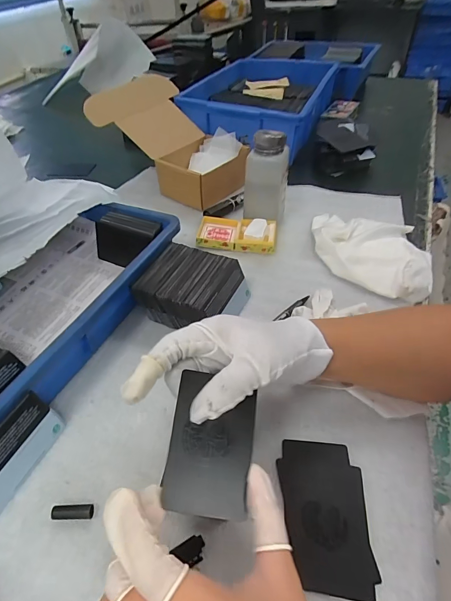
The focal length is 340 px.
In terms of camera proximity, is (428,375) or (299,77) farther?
(299,77)

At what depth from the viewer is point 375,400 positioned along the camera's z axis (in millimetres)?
322

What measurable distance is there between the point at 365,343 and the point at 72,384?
0.28 m

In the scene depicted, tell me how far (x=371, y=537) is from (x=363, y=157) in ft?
1.76

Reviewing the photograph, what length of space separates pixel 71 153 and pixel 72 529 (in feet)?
2.19

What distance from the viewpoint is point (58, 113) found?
35.65 inches

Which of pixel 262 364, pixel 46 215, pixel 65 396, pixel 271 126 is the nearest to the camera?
pixel 262 364

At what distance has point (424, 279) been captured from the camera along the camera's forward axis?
434 mm

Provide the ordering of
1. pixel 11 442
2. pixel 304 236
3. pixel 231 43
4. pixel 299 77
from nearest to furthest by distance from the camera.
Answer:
pixel 11 442
pixel 304 236
pixel 299 77
pixel 231 43

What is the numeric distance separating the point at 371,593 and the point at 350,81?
90.9 cm

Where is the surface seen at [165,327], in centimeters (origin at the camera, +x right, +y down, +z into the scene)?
(-7.0, 3.1, 38.7)

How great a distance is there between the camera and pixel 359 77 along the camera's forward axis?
32.00 inches

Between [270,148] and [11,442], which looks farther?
[270,148]

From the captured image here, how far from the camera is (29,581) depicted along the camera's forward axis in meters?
0.23

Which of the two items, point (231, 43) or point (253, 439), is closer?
point (253, 439)

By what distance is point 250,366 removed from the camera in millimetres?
226

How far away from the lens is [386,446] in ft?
0.97

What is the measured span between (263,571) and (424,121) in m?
0.99

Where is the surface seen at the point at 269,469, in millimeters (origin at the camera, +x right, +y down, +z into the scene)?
(35, 138, 281)

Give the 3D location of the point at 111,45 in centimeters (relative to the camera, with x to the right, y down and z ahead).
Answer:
(-32.9, -72.8, 97.5)

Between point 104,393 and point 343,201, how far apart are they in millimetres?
446

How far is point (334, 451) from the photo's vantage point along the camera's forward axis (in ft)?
0.96

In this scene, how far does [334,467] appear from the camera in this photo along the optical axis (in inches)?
11.15
